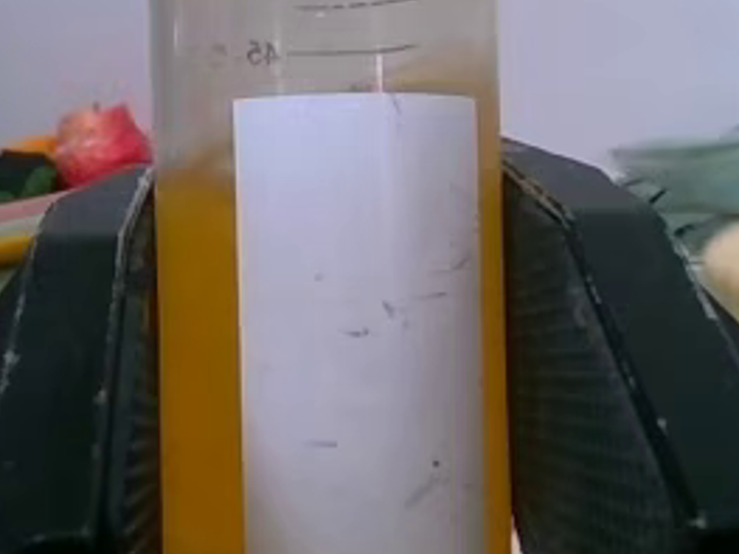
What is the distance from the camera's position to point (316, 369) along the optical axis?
78 millimetres

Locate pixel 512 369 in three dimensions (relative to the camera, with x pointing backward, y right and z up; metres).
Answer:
(-0.088, 0.011, -0.007)

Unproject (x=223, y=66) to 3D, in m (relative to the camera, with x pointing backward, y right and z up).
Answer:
(-0.078, -0.010, 0.015)

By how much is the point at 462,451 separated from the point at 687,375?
2.0 centimetres

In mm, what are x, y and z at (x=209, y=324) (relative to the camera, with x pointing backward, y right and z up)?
(-80, -11, -3)

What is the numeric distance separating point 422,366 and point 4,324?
29mm

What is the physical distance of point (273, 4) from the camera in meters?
0.076

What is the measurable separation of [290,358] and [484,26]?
0.029m

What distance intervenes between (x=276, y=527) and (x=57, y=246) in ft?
0.081

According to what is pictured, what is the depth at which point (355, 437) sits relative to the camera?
0.259 feet

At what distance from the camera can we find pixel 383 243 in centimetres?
7.8

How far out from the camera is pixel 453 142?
81 millimetres

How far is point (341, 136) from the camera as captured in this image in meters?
0.077

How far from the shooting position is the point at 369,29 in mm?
77

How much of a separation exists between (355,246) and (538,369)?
1.6 centimetres

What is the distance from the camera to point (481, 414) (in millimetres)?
84

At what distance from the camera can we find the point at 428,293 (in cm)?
8.0
